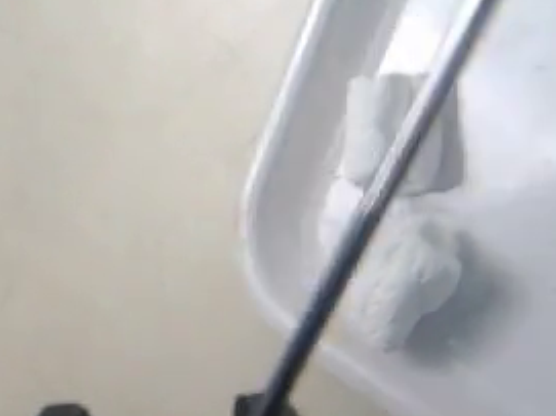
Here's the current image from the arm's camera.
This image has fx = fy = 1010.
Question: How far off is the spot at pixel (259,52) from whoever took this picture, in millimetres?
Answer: Around 263 mm.

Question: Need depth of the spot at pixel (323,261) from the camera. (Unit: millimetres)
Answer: Close to 245 mm.

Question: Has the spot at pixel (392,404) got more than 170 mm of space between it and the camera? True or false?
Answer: True.

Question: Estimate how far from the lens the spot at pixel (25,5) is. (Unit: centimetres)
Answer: Somewhere near 32.4 cm.

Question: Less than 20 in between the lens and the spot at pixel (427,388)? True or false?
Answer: True.

